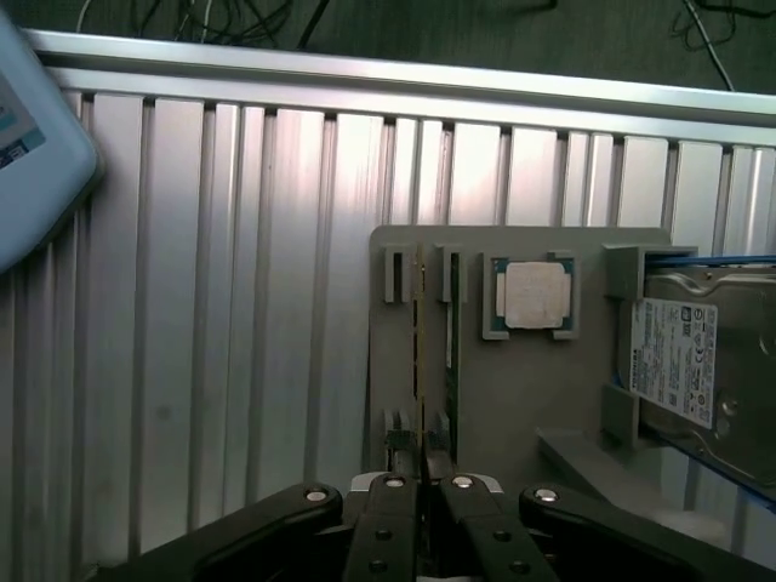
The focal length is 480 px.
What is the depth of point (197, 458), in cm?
32.6
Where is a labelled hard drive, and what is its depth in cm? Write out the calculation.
Position in the image: (680, 363)
Edge pixels: (697, 267), (697, 457)
Size in the image = 457 - 267 = 190 px
Actual size ≈ 9.9 cm
Distance = focal length * actual size / size in the image = 480 * 9.9 / 190 = 25.0 cm
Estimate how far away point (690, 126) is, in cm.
33.2
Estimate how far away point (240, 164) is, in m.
0.320
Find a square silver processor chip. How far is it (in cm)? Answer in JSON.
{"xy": [532, 296], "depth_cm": 31.0}
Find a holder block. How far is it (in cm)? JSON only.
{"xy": [509, 399], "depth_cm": 32.6}
